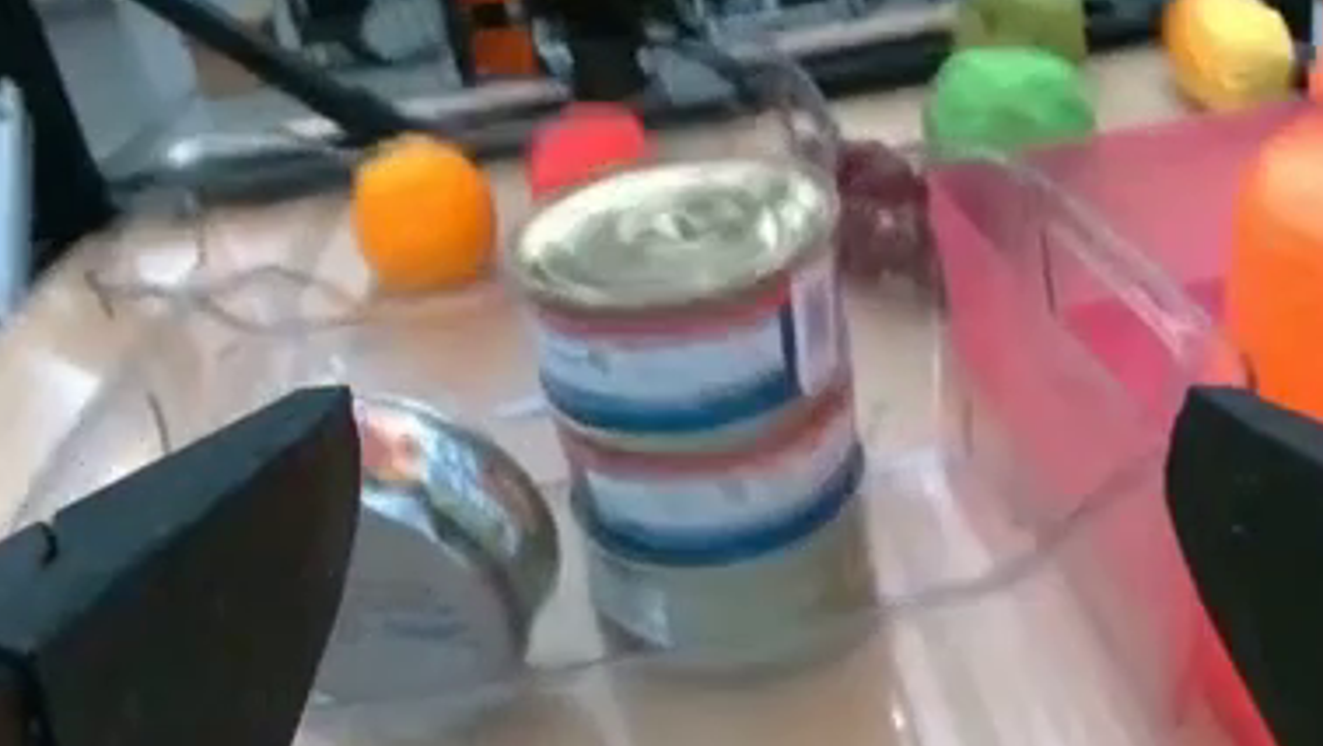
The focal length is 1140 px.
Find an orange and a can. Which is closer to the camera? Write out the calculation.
Orange: at (421, 204), depth ≈ 54.0 cm
Can: at (670, 257), depth ≈ 27.6 cm
Compare the depths: 27.6 < 54.0
Answer: can
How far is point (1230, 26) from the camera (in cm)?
57.7
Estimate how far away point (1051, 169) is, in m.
0.43
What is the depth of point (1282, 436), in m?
0.09
